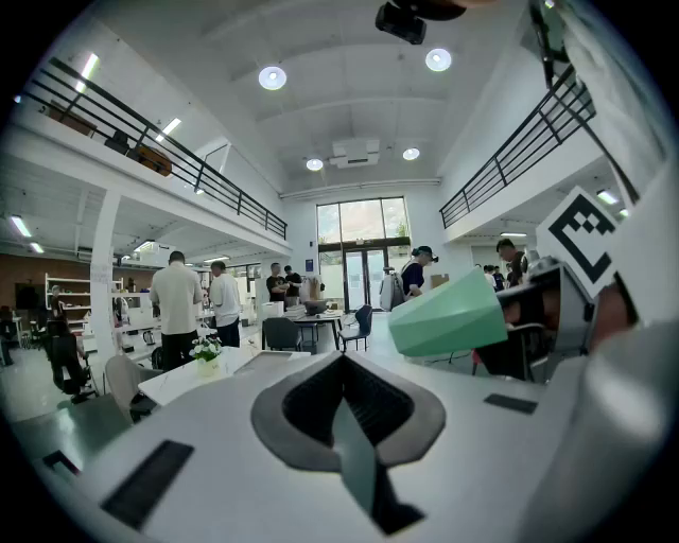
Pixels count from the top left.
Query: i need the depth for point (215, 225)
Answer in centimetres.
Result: roughly 262.5 centimetres
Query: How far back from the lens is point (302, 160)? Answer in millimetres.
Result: roughly 4782 millimetres
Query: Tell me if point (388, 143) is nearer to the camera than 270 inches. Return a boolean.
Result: true
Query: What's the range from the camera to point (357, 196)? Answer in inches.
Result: roughly 227.0 inches
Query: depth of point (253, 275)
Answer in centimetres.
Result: roughly 587.4 centimetres
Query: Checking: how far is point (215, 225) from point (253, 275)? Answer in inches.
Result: roughly 140.1 inches
